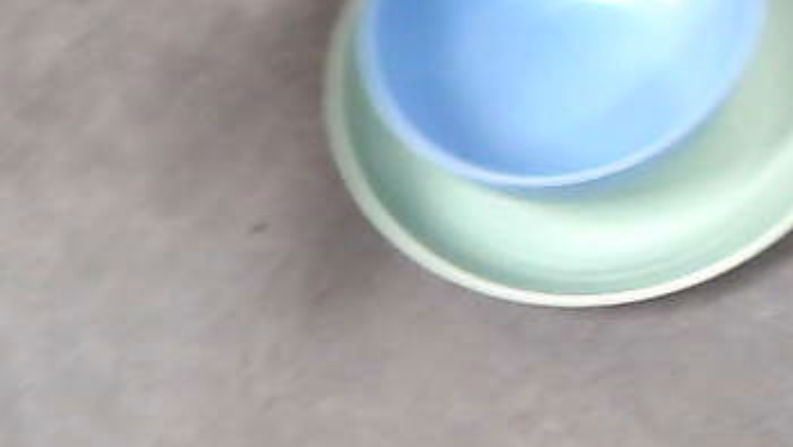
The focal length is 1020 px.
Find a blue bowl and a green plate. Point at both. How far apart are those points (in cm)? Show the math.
Blue bowl: pixel (560, 17), depth: about 40.5 cm
Green plate: pixel (646, 234), depth: about 36.6 cm
Offset across the image: about 9.3 cm
Depth offset = 40.5 - 36.6 = 3.9 cm
Straight-line distance = sqrt(offset across the image^2 + depth offset^2) = sqrt(9.3^2 + 3.9^2) = 10.1 cm
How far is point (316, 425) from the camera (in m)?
0.381
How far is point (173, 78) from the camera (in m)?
0.454
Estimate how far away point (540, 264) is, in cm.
37.3
